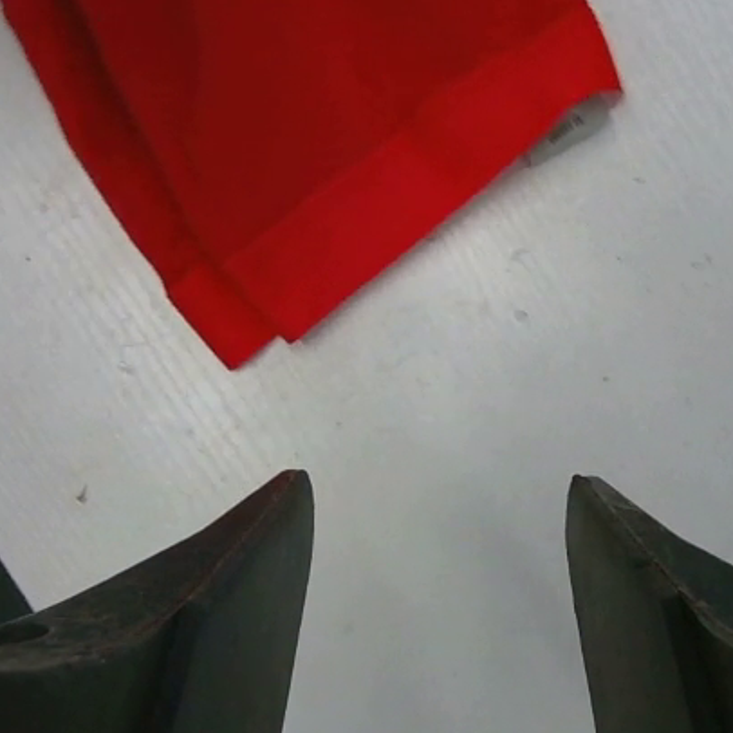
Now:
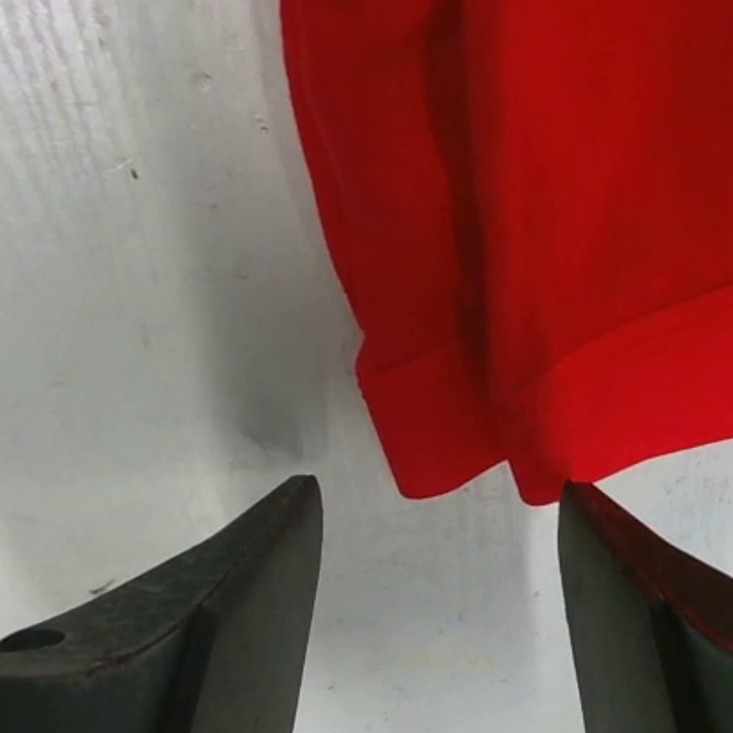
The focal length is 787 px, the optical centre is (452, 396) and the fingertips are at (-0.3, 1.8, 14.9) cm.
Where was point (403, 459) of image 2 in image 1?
[217, 344]
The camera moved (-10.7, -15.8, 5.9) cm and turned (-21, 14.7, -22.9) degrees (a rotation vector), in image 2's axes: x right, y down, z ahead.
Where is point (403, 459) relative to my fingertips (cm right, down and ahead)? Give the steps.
Match in image 1: (217, 344)
Lens distortion: small
With the camera's turn undone = (217, 344) rotated by (21, -14.7, 22.9) degrees = (45, -152)
Parallax in y = -152 - 459 = -611 px
Pixels from centre = -152 - 396 = -548 px
Depth = (focal length * move down - pixels from centre * move ahead) / parallax = (787 * (-15.8) - (-548) * 5.9) / (-611) = (-12434.6 - (-3233.2)) / (-611) = -9201.4 / (-611) = 15.1 cm
Right of the camera = (x - centre x) * depth / focal length = (403 - 452) * 15.1 / 787 = -0.9 cm
Down from the camera = (y - centre y) * depth / focal length = (459 - 396) * 15.1 / 787 = 1.2 cm
From the fingertips = (right, down, depth) - fingertips = (-0.9, 1.2, 15.1) - (-0.3, 1.8, 14.9) = (-0.6, -0.6, 0.2) cm
Would closing now pinch that exact spot? maybe
